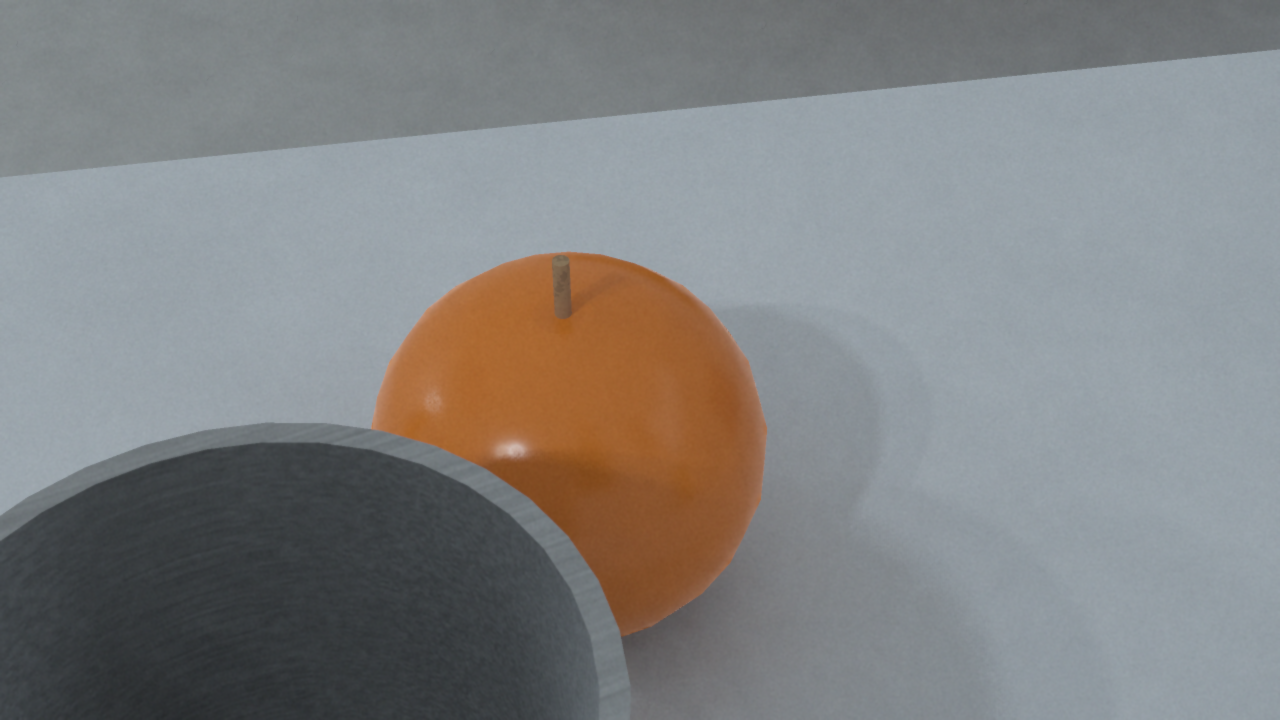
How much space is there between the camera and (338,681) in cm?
20.0

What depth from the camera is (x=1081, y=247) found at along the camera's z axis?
13.00 inches

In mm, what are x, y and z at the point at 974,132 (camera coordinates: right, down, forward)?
(75, -51, 359)

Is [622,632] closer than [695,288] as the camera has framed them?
Yes

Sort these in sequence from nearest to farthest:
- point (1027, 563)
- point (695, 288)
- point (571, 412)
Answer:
point (571, 412)
point (1027, 563)
point (695, 288)

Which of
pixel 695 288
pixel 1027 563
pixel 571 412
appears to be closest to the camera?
pixel 571 412

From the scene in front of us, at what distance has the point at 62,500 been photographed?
0.561ft

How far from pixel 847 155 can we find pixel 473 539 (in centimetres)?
19.9

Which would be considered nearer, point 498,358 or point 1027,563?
point 498,358

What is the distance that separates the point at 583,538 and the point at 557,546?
0.189 ft

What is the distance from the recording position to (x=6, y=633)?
0.562ft

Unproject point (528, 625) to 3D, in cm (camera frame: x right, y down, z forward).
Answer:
(-1.2, 2.9, 17.5)

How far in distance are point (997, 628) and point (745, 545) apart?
0.044 metres

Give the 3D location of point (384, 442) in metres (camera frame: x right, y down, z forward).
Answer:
(-0.028, 0.009, 0.177)

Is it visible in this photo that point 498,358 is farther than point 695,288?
No

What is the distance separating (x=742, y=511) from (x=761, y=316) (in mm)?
84

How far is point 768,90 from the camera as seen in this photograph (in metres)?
1.438

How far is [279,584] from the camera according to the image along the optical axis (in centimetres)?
19.0

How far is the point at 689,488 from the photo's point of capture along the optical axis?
0.747ft

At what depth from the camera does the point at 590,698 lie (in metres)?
0.159

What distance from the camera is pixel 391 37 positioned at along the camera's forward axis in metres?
1.500

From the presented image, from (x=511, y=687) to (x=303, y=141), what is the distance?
4.112 ft

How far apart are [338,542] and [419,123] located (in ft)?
4.098
